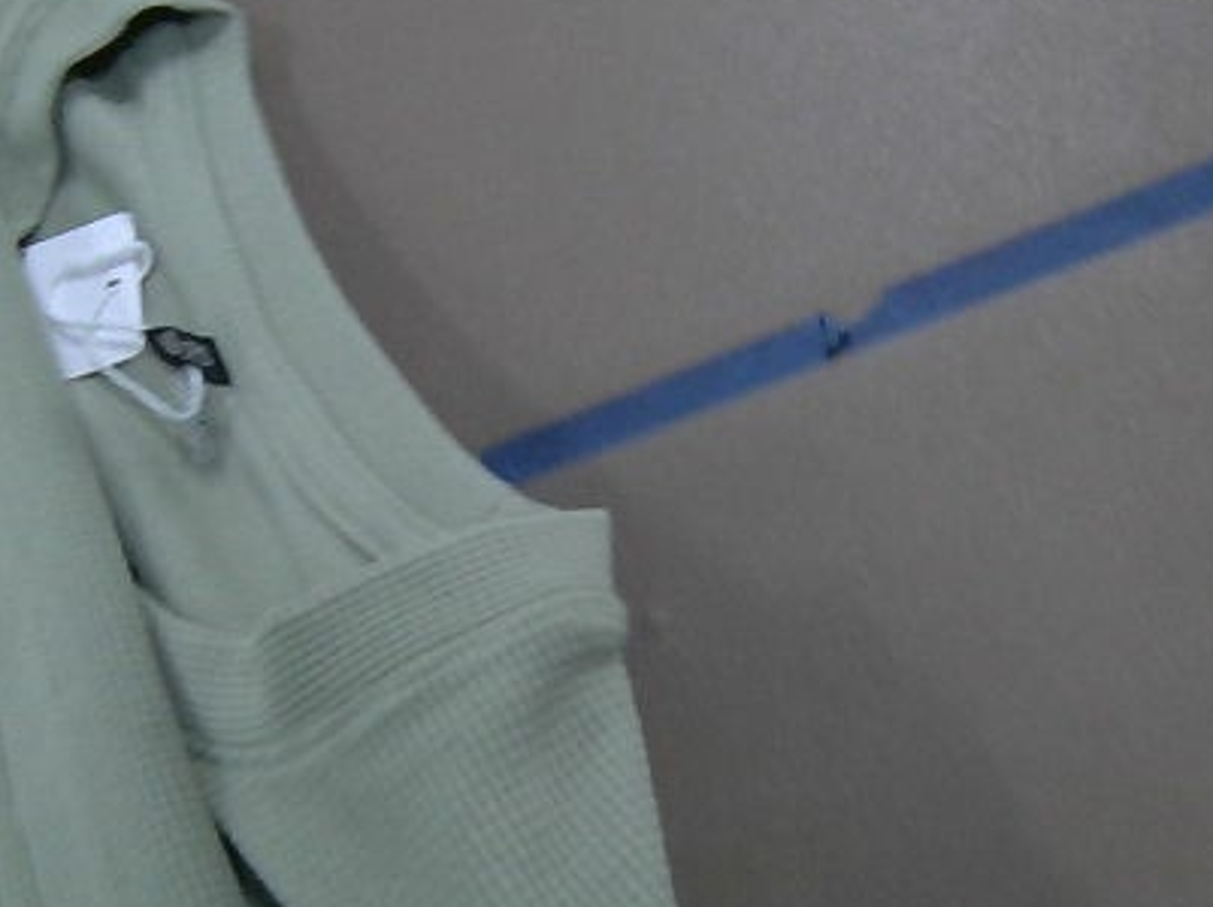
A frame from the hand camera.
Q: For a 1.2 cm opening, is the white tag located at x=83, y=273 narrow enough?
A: Nope.
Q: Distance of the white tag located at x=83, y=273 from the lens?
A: 30.2 cm.
